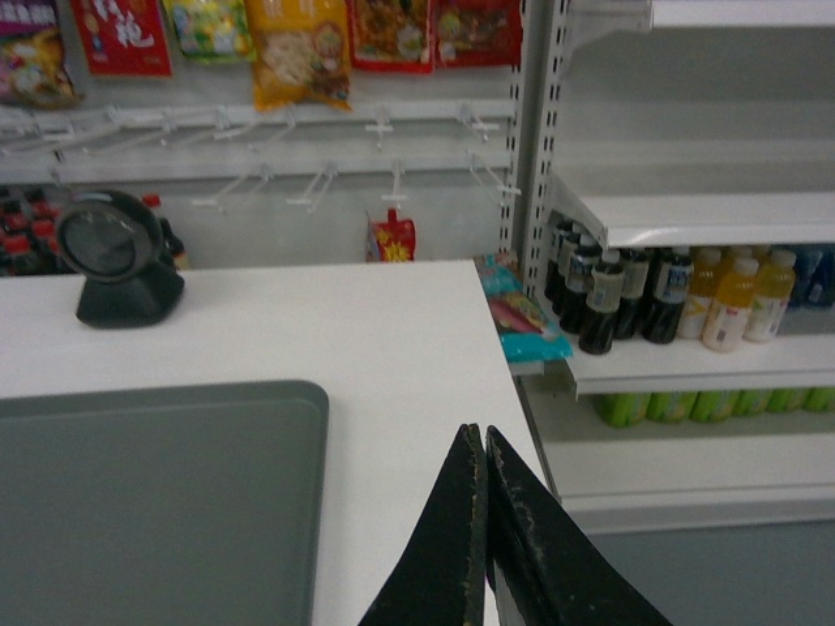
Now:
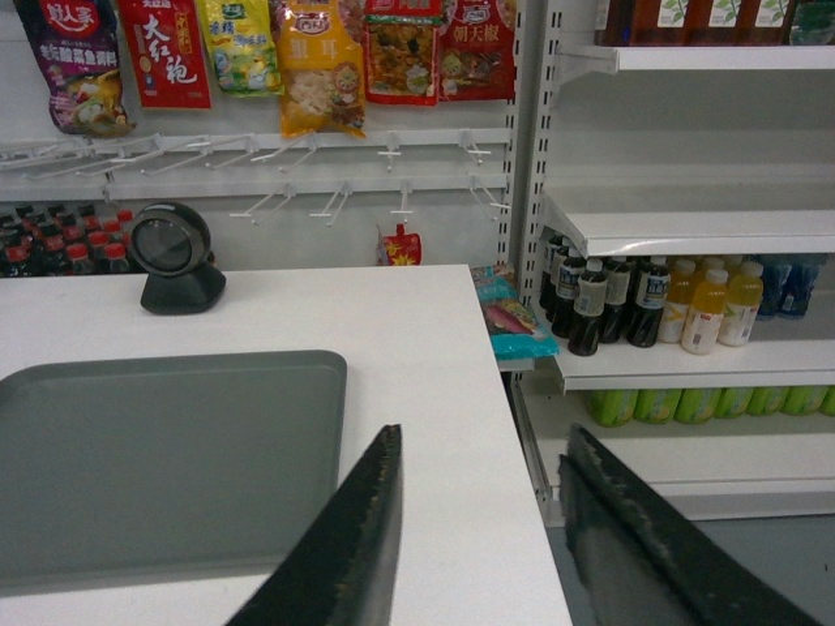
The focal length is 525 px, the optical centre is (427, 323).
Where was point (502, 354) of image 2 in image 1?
[510, 357]
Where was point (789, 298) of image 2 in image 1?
[817, 287]
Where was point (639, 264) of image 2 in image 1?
[659, 252]
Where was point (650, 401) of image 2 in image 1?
[664, 400]
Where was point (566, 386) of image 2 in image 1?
[578, 390]
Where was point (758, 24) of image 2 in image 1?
out of view
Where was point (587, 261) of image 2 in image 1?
[604, 251]
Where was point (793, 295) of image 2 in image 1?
[822, 284]
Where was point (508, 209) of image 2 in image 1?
[512, 191]
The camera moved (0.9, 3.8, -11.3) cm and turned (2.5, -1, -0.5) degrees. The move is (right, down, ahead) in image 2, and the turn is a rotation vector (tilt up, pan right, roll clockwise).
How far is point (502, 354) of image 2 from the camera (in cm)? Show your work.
In image 1: (510, 357)
Lens distortion: small
Without the rotation = (510, 357) rotated by (-2.5, 1, 0.5) degrees = (519, 381)
Disparity in y = 381 - 354 = 27 px
Pixels from centre = 381 - 323 = 58 px
Depth = (focal length * move down - pixels from centre * move ahead) / disparity = (525 * 3.8 - 58 * (-11.3)) / 27 = (1995 - (-655.4)) / 27 = 2650.4 / 27 = 98.2 cm
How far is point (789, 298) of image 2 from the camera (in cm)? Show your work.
In image 1: (817, 287)
Lens distortion: small
Without the rotation = (817, 287) rotated by (-2.5, 1, 0.5) degrees = (831, 313)
Disparity in x = 831 - 789 = 42 px
Pixels from centre = 831 - 427 = 404 px
Depth = (focal length * move right - pixels from centre * move ahead) / disparity = (525 * 0.9 - 404 * (-11.3)) / 42 = (472.5 - (-4565.2)) / 42 = 5037.7 / 42 = 119.9 cm
